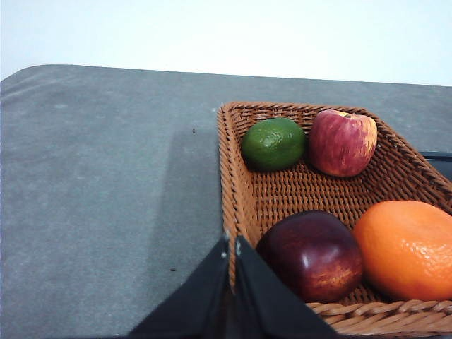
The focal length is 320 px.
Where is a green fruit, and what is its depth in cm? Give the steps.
Position in the image: (273, 144)
Endpoints: (241, 149), (305, 139)
Size in pixels = √((305 - 241)² + (149 - 139)²) = 65 px
True size ≈ 7.2 cm
Depth = focal length · true size / size in pixels = 320 · 7.2 / 65 = 35.4 cm
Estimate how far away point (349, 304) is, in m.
0.227
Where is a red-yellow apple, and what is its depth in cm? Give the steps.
Position in the image: (342, 138)
Endpoints: (309, 138), (374, 150)
Size in pixels = √((374 - 309)² + (150 - 138)²) = 66 px
True size ≈ 6.8 cm
Depth = focal length · true size / size in pixels = 320 · 6.8 / 66 = 33.0 cm
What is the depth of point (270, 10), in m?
0.646
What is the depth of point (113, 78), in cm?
63.5
